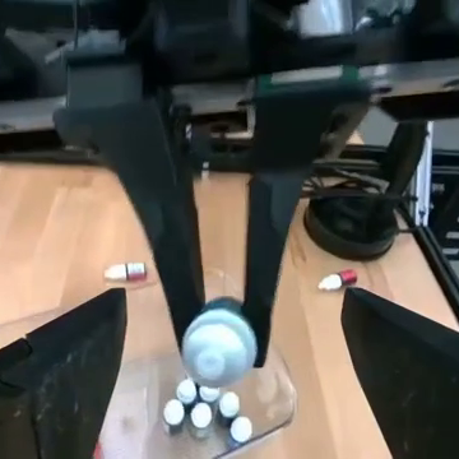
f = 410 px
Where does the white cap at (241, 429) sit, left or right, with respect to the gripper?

right

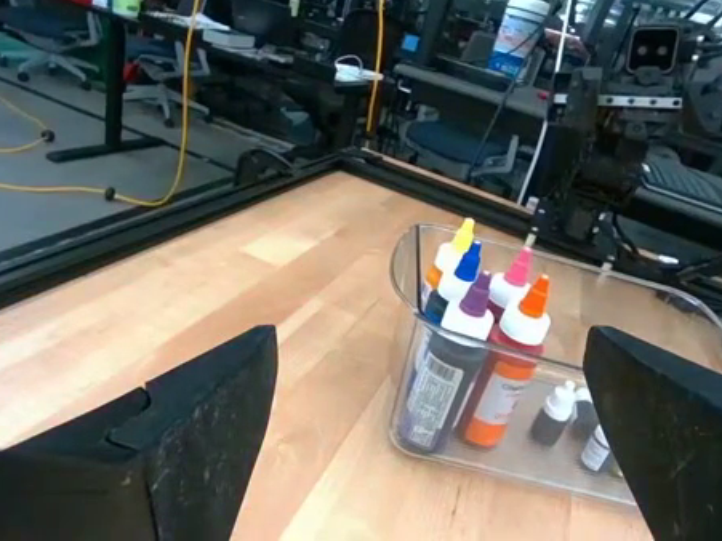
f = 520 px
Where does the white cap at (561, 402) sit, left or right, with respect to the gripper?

right

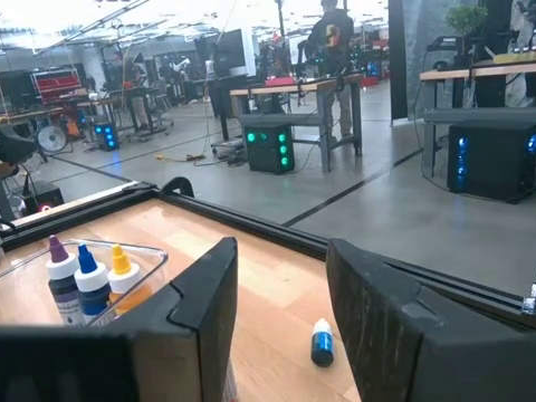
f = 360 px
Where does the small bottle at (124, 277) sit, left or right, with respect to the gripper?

left

